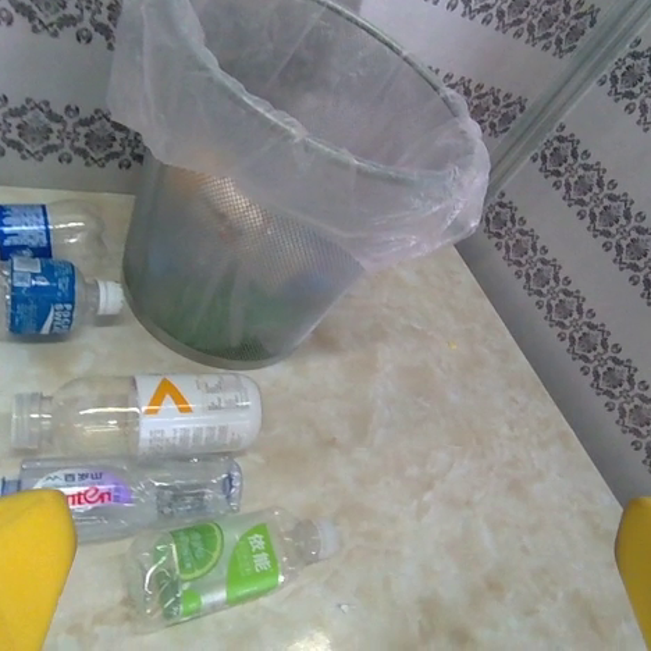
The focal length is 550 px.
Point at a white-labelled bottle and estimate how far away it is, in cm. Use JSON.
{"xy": [117, 498], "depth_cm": 37.7}
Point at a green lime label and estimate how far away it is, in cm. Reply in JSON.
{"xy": [253, 571], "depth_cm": 38.8}
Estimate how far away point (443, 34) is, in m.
0.62
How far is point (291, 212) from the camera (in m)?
0.36
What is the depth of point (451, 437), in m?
0.64
